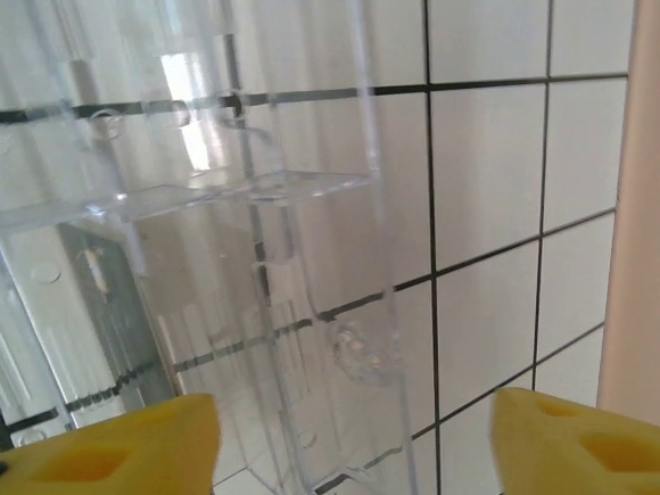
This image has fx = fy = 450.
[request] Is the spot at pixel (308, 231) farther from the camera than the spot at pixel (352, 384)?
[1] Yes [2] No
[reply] [2] No
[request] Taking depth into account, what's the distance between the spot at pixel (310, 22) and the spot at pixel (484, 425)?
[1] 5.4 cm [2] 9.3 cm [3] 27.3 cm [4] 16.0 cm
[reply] [3] 27.3 cm
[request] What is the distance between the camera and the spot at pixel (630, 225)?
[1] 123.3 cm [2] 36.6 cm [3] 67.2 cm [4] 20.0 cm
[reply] [2] 36.6 cm
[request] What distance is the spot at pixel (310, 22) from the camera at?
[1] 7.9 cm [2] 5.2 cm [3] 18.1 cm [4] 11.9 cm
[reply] [3] 18.1 cm
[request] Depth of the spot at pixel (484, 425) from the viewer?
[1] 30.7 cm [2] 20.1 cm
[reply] [1] 30.7 cm
